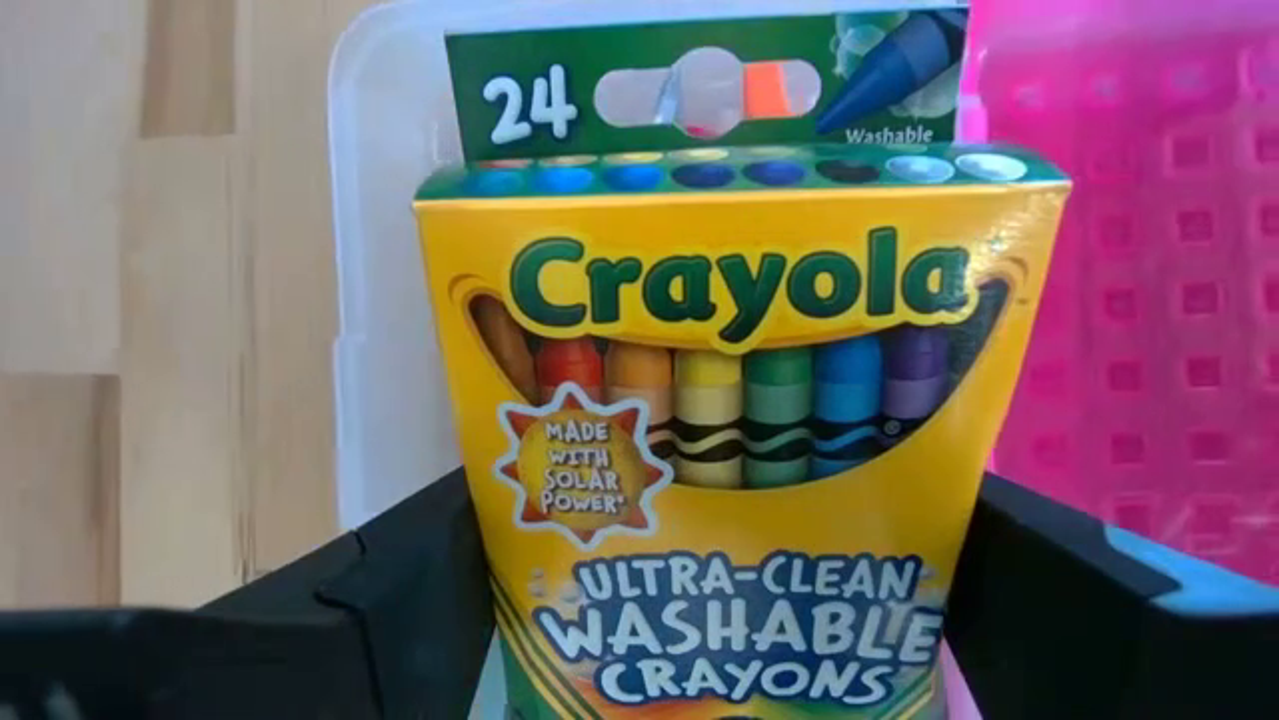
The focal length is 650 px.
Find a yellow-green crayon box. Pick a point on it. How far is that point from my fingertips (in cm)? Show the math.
Where the fingertips would meet: pixel (710, 474), depth ≈ 10.9 cm
Yellow-green crayon box: pixel (734, 317), depth ≈ 6.9 cm
Forward = object depth - fingertip depth = 6.9 - 10.9 = -4.0 cm
Right of the fingertips ≈ -0.1 cm
Down from the fingertips ≈ -2.4 cm
Distance = √(forward² + right² + down²) = √((-4.0)² + (-0.1)² + (-2.4)²) = 4.7 cm
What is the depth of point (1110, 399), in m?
0.15
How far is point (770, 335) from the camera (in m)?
0.07
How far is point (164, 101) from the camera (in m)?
0.19
